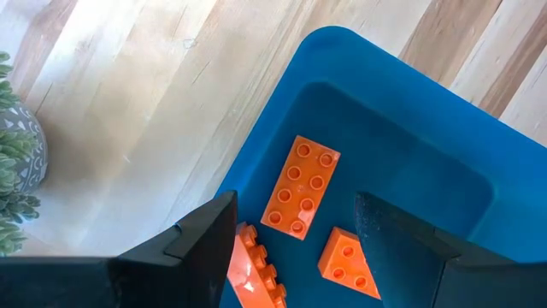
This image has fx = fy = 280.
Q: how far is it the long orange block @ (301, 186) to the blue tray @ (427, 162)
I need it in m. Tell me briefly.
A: Straight line: 0.098 metres.
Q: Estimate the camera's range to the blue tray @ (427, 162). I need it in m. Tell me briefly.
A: I'd say 0.203 metres.
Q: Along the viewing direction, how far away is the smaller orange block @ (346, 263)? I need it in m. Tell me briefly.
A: I'd estimate 0.185 metres.
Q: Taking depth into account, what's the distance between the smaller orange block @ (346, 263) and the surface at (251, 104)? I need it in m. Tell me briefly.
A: Estimated: 0.128 metres.
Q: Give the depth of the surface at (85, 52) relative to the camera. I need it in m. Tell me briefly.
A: 0.199 metres or so.
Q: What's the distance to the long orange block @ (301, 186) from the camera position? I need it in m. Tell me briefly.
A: 0.183 metres from the camera.
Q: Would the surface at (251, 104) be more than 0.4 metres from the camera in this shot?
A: No.
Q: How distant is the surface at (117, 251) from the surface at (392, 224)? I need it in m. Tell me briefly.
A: About 0.209 metres.
